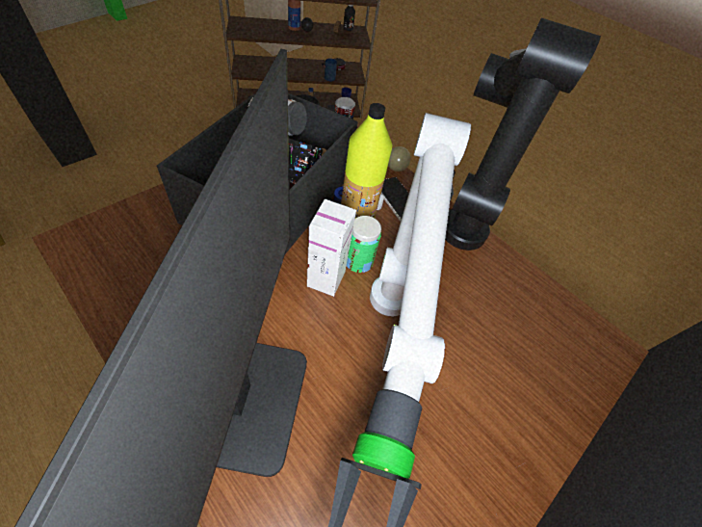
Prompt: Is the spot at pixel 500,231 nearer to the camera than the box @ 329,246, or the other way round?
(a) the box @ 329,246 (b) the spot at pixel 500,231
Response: a

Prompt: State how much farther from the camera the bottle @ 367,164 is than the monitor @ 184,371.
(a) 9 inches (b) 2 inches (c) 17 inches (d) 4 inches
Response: c

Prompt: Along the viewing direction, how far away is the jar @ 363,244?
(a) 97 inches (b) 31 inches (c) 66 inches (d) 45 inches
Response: b

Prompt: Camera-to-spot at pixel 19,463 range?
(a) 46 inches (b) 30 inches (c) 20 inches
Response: a

